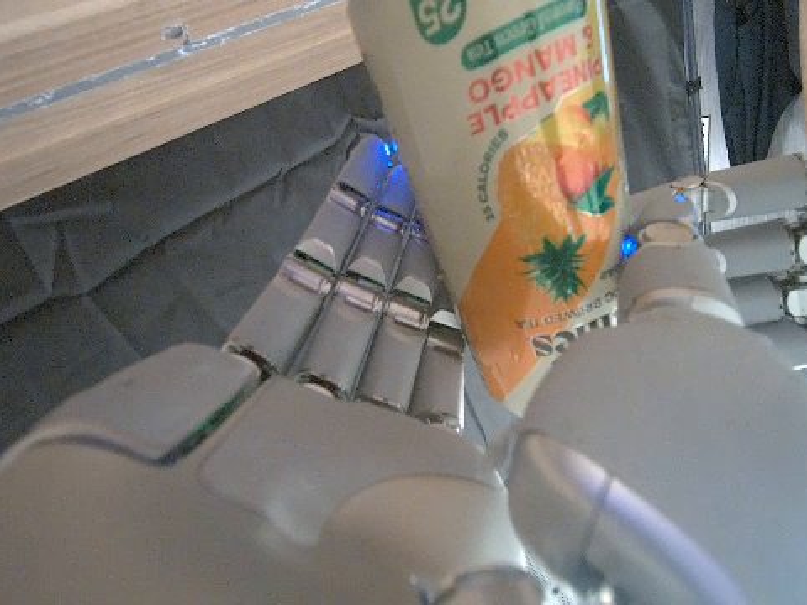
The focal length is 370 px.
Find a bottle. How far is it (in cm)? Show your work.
Location: (490, 69)
Edges: (422, 211), (619, 139)
Span in the image = sqrt((619 - 422)^2 + (211 - 139)^2) = 210 px
Physical span ≈ 5.2 cm
Depth = focal length * physical span / span in the image = 370 * 5.2 / 210 = 9.2 cm
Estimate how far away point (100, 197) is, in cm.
43.2
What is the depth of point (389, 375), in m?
0.098
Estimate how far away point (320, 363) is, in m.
0.090
